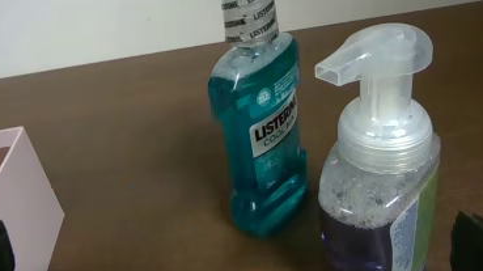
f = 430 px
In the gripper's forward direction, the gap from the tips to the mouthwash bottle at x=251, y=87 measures 15.7 cm.
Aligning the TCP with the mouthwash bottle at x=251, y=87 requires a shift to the right.
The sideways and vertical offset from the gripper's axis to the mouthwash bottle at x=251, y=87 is 2.1 cm right and 3.3 cm down.
